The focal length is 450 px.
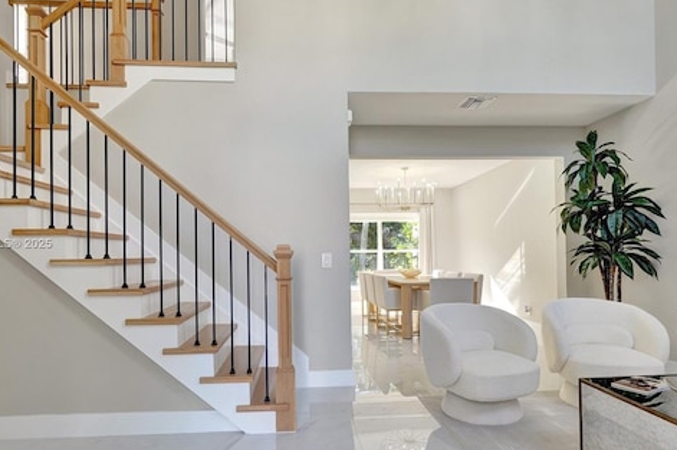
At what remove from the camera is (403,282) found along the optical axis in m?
5.89

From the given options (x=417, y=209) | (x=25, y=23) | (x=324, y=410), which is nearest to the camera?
(x=324, y=410)

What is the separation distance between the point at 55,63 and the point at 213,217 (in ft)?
11.7

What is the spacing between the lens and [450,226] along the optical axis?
10192 mm

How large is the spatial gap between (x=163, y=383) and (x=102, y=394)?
398 mm

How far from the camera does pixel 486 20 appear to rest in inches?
164

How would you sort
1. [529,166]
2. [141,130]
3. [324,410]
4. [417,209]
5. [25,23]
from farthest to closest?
[417,209] > [529,166] > [25,23] > [141,130] > [324,410]

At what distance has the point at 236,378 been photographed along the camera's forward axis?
2.87 metres

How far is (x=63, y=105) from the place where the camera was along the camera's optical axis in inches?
145

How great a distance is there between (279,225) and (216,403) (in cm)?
162

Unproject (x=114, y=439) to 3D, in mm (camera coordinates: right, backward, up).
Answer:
(-1453, -2786, -1388)

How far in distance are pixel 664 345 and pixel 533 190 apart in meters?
3.74

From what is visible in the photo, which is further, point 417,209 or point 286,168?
point 417,209

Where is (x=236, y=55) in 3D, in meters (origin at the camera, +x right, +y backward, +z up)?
(-0.90, -3.97, 1.49)

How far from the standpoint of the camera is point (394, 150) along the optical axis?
5317 mm

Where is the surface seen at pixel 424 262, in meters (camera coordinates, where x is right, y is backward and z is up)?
(1.92, -9.99, -0.85)

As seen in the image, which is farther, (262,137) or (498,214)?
(498,214)

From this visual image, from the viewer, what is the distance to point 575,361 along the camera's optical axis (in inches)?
125

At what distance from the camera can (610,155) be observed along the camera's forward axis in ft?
13.7

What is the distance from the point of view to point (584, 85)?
4254 millimetres

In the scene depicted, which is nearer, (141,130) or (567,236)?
(141,130)

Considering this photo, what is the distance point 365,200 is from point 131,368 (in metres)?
7.54

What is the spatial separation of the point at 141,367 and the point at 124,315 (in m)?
0.37
